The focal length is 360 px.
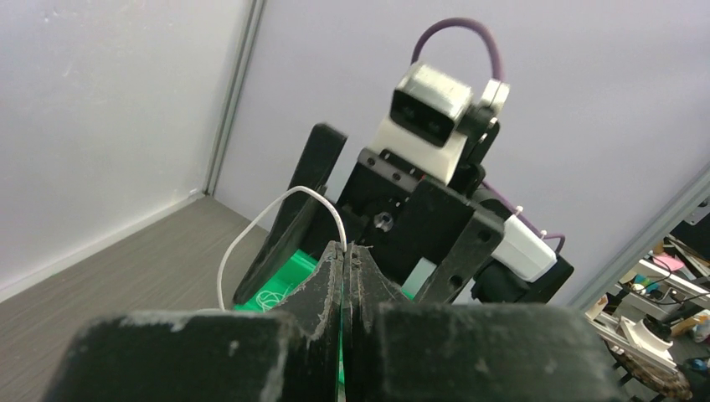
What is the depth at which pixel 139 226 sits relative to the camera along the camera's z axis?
87.1 cm

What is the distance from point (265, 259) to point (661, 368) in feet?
5.364

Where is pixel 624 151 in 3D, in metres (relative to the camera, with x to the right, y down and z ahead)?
(0.552, -0.104, 0.735)

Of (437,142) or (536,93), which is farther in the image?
(536,93)

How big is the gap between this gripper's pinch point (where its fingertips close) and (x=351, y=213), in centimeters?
11.0

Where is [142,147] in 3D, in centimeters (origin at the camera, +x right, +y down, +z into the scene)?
(-45.8, -11.7, 77.5)

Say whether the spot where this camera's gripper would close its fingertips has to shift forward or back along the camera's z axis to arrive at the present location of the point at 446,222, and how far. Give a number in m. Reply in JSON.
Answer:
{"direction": "forward", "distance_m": 0.084}

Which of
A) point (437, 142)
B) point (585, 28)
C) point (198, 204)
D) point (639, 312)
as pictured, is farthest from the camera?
point (639, 312)

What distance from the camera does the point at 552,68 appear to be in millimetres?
726

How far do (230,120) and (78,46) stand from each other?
451mm

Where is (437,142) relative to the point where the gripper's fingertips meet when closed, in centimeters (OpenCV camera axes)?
(5.6, -5.6, 8.2)

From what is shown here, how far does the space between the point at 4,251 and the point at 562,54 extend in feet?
3.536

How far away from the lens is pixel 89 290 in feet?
2.263

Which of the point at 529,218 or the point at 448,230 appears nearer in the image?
the point at 448,230

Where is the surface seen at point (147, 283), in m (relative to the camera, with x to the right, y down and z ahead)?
(-0.433, 0.170, 0.751)

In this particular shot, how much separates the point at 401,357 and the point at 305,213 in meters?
0.212

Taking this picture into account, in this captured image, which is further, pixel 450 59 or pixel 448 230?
pixel 450 59

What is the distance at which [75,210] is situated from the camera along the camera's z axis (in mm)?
696

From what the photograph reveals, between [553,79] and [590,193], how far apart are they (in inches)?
10.27

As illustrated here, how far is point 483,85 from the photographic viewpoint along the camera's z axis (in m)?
0.771

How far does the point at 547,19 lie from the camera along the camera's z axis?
0.701 metres

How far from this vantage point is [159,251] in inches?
32.73

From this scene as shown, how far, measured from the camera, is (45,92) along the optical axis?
538 mm

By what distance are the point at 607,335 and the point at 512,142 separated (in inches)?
37.73

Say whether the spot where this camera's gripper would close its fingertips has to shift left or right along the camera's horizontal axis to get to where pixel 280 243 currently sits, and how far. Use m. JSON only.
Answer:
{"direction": "left", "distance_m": 0.044}

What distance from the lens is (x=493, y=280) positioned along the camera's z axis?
0.513 m

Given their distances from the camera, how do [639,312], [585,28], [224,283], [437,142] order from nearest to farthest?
[437,142] → [585,28] → [224,283] → [639,312]
